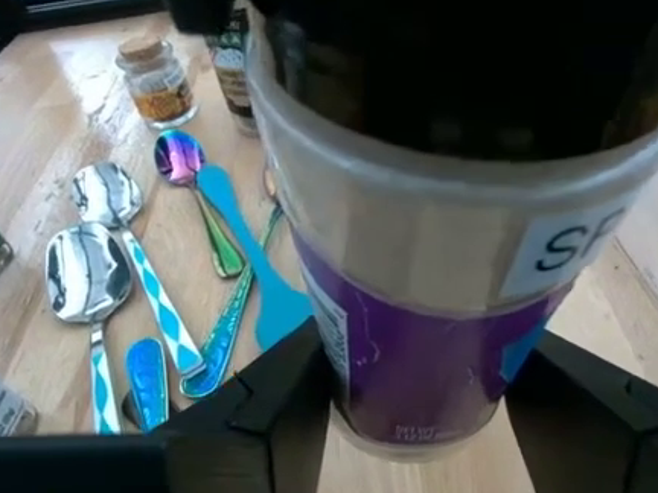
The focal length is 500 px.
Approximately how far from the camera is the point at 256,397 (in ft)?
0.224

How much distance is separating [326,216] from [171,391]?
7.48 inches

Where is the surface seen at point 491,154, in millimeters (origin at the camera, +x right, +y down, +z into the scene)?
(14, -8, 42)

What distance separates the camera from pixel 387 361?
6.8 cm

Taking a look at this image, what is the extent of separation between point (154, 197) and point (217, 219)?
5.7cm

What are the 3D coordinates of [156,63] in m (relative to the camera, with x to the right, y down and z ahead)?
(-0.119, -0.127, 0.350)

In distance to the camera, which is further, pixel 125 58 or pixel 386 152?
pixel 125 58

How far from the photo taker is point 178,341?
222mm

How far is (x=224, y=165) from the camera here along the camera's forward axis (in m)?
0.332

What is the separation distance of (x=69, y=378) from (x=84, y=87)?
12.25 inches

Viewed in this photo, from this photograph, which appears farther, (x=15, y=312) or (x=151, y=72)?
(x=151, y=72)

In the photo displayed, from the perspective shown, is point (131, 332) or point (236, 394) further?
point (131, 332)

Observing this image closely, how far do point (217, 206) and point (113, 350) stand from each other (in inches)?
3.89

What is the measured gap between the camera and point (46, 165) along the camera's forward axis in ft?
1.210

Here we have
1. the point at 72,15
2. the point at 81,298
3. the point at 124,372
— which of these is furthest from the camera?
the point at 72,15

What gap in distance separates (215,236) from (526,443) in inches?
8.65

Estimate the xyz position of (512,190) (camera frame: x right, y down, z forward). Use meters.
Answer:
(0.017, -0.005, 0.044)

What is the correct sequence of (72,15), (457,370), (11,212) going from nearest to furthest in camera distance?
1. (457,370)
2. (11,212)
3. (72,15)

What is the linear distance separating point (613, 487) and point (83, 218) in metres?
0.304

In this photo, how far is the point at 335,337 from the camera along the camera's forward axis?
7.3 centimetres

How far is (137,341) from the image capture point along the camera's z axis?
231 mm

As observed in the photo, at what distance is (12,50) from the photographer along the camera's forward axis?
538 millimetres

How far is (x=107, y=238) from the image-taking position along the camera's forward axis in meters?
0.266
